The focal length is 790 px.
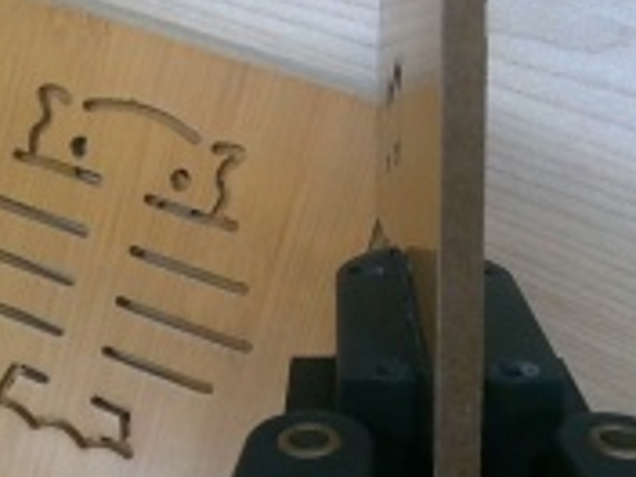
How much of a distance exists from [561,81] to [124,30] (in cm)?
11.7

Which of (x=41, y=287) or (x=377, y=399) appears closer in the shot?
(x=377, y=399)

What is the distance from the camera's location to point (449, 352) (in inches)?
2.72

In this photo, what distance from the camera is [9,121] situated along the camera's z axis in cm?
22.6

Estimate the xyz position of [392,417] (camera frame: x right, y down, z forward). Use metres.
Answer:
(0.007, 0.018, 0.078)

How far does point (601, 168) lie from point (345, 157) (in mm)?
66

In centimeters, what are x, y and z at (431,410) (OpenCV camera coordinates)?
(1.1, 1.6, 7.4)

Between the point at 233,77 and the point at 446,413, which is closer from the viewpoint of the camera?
the point at 446,413

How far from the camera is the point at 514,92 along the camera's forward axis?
20.1 centimetres

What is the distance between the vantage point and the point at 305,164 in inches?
8.17

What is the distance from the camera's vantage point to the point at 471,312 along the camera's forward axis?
0.069 metres

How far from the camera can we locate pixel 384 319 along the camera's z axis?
3.56 inches

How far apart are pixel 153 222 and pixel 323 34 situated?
0.069 m

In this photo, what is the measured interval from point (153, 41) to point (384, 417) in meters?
0.163

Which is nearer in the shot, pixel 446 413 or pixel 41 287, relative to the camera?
pixel 446 413

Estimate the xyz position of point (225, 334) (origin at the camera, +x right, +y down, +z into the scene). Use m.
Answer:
(-0.025, 0.026, 0.215)

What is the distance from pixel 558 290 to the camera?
0.661ft

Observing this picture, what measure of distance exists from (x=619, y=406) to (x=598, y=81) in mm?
84

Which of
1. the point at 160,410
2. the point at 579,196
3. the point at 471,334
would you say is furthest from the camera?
the point at 160,410

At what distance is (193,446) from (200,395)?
0.015 meters

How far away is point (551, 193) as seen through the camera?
0.201 meters

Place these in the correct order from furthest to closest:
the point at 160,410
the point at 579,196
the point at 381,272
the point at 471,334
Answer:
the point at 160,410 → the point at 579,196 → the point at 381,272 → the point at 471,334

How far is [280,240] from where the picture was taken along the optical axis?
0.689ft
